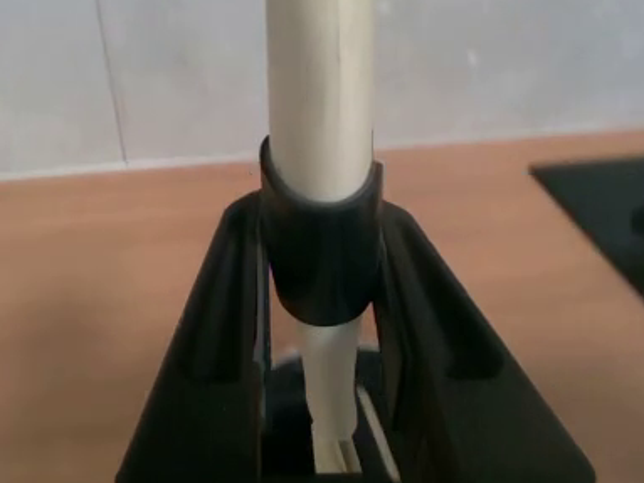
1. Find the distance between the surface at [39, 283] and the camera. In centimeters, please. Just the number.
44
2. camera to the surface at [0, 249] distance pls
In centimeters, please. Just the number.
47
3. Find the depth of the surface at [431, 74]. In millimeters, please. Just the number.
552
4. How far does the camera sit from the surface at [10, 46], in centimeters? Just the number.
47
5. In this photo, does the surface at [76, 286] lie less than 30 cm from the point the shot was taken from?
no
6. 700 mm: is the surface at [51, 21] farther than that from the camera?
no
